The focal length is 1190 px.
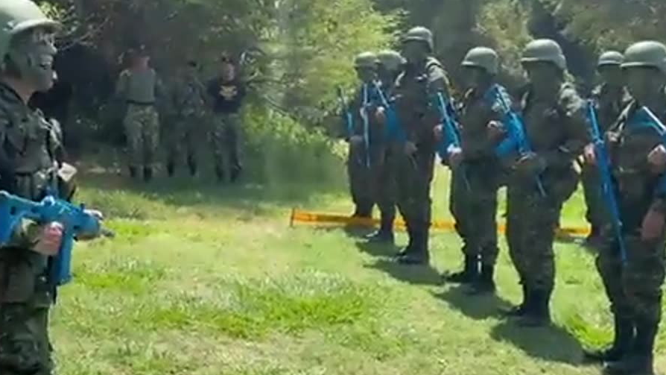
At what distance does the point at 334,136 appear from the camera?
20.7 metres

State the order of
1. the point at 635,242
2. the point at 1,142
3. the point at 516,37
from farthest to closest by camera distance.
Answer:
the point at 516,37 > the point at 635,242 > the point at 1,142

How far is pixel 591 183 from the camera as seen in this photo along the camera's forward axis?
906 centimetres

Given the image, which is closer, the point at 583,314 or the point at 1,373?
the point at 1,373

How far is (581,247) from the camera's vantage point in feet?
40.4

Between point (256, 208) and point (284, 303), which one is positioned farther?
point (256, 208)

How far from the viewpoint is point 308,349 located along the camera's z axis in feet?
24.0

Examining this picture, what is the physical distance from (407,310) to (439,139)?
2.08 m

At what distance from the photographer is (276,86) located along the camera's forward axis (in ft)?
61.9

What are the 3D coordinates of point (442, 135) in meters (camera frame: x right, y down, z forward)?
(0.93, -0.44, 10.12)

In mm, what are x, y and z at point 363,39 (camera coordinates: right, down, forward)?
(489, -2350, 18865)

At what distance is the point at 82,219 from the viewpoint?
12.3 ft

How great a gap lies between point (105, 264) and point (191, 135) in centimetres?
766

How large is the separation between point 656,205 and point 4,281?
3.87 metres

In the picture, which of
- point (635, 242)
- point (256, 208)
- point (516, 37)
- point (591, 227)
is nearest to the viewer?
point (635, 242)

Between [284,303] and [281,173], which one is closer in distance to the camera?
[284,303]

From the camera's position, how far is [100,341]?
7.07m

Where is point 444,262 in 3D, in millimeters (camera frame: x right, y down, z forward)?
(1031, 691, 11080)

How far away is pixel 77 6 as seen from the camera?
17.5m

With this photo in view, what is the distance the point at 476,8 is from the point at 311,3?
23.4m

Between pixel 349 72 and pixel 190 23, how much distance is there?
280cm

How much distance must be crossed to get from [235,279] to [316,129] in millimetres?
11185

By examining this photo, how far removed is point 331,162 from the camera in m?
19.6
